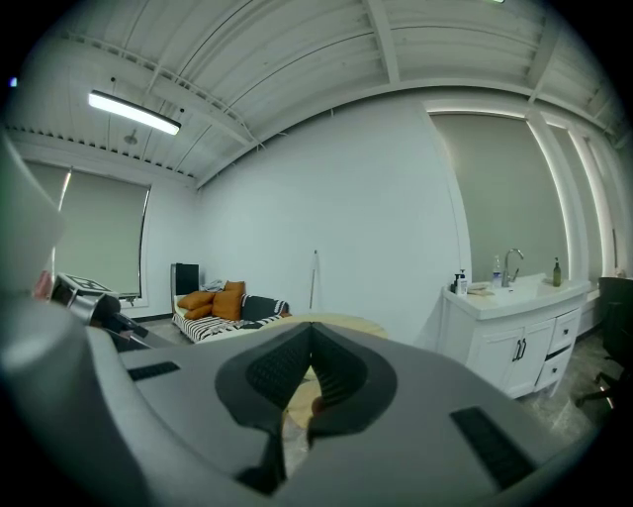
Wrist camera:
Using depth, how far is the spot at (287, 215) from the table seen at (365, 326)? 4.0 feet
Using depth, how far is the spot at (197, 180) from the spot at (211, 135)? 4.8 feet
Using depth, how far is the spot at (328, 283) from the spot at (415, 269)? 2.2 feet
